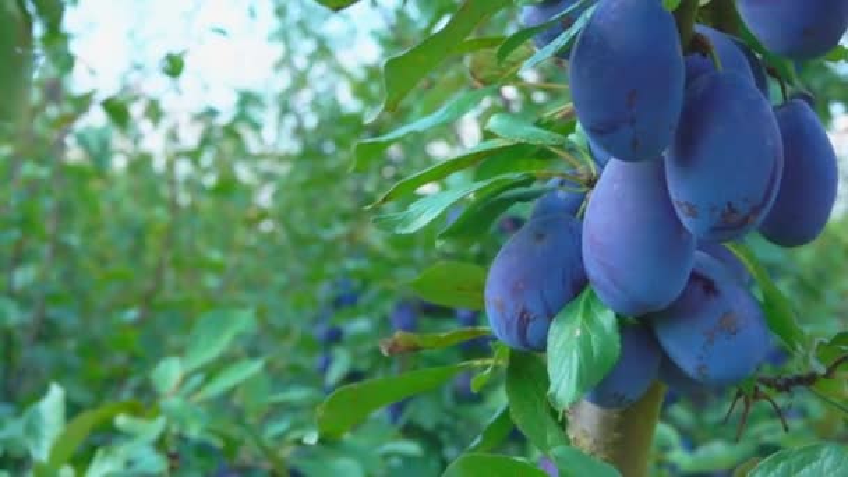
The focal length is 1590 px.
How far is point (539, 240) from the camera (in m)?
0.512
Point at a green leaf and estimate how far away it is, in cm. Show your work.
Position in the image: (378, 396)
Endpoints: (318, 420), (484, 360)
Apparent size = sqrt((484 - 318)**2 + (420 - 360)**2) = 177 px
Real size ~ 6.4 cm
Depth = focal length * real size / apparent size = 1590 * 6.4 / 177 = 57.5 cm
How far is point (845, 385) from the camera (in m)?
0.546
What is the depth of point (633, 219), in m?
0.485
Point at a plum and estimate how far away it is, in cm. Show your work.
Position in the image: (724, 158)
Endpoints: (718, 240), (730, 71)
Apparent size = sqrt((730 - 718)**2 + (240 - 71)**2) = 169 px
Real size ~ 5.0 cm
Depth = focal length * real size / apparent size = 1590 * 5.0 / 169 = 47.0 cm
